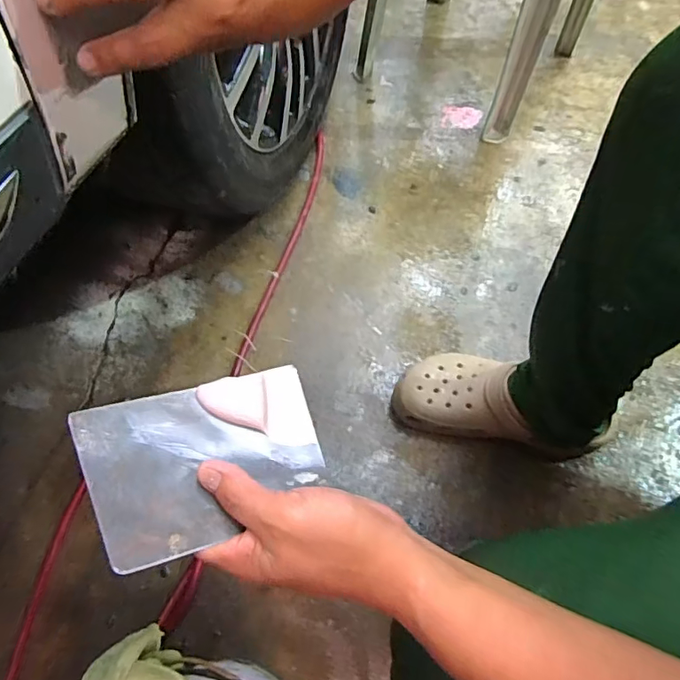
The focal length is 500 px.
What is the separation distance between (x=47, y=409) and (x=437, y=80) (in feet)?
3.09

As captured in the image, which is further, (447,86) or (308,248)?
(447,86)

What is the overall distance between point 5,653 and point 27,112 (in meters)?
0.64

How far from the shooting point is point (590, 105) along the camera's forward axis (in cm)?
102.2

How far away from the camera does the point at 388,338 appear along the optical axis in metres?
0.79

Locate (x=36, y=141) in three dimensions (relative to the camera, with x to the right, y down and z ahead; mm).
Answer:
(-177, -115, 286)

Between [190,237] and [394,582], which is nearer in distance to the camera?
[394,582]

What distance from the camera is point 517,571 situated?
36.7 centimetres

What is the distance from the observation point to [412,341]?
783 millimetres

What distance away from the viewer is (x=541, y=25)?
82.0 centimetres

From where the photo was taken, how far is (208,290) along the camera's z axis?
796 millimetres

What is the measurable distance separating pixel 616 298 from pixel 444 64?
2.746ft

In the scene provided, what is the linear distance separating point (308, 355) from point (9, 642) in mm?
532

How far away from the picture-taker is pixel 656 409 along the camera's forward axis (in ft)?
2.48

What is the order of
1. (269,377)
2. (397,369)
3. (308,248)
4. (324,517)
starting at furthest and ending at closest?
(308,248)
(397,369)
(269,377)
(324,517)

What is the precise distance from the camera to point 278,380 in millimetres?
335

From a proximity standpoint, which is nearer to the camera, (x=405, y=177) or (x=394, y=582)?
(x=394, y=582)

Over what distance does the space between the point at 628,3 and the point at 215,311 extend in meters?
1.12

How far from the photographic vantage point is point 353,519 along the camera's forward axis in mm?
259

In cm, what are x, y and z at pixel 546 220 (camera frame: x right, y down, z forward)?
(34.7, -20.1, 89.3)

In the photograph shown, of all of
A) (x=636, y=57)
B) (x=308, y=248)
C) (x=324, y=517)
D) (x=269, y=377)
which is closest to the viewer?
(x=324, y=517)

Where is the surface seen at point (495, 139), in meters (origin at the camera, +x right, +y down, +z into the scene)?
(0.277, -0.361, 0.955)

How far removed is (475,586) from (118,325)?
26.13 inches
